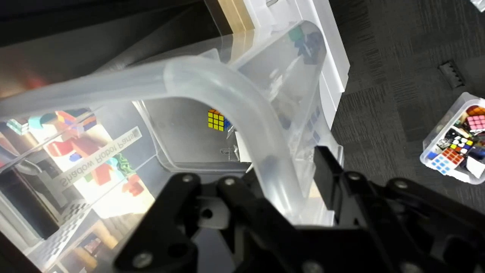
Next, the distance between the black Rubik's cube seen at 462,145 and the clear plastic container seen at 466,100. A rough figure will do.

7 inches

